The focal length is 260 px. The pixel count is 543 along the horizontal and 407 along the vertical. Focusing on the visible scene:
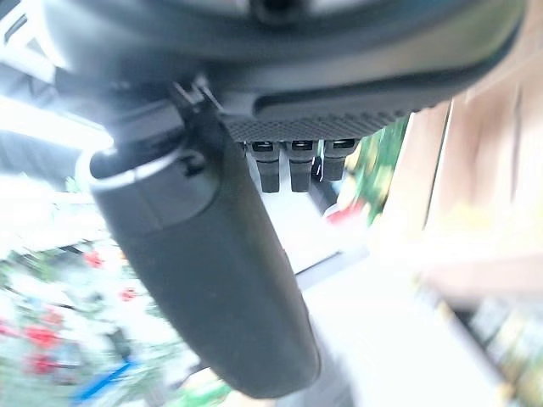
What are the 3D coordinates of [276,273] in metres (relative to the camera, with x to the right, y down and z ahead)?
(0.002, 0.018, 0.071)

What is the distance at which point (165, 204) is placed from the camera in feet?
0.171

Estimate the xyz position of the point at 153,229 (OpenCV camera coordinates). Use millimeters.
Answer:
(-24, 4, 54)

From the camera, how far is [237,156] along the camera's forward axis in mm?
61

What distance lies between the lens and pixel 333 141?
12.6cm

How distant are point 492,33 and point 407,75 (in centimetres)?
1.4

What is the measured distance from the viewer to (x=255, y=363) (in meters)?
0.074

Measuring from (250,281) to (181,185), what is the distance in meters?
0.029

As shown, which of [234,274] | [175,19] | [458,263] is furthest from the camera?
[458,263]

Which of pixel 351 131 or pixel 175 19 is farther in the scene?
pixel 351 131

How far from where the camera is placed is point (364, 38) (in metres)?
0.041

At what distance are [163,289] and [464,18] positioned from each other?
3.05 inches

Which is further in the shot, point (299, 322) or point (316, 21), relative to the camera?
point (299, 322)

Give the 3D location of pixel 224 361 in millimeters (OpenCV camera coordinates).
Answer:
(-13, 43, 71)

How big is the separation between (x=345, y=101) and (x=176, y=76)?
3.3cm

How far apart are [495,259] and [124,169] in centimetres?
33.6

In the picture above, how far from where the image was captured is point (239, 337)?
2.73 inches

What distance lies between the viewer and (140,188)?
0.164ft

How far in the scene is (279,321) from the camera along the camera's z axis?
0.072 m

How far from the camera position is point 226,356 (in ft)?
0.231

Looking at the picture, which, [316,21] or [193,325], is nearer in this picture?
[316,21]

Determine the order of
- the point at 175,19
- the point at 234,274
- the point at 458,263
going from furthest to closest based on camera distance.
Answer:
the point at 458,263 > the point at 234,274 > the point at 175,19
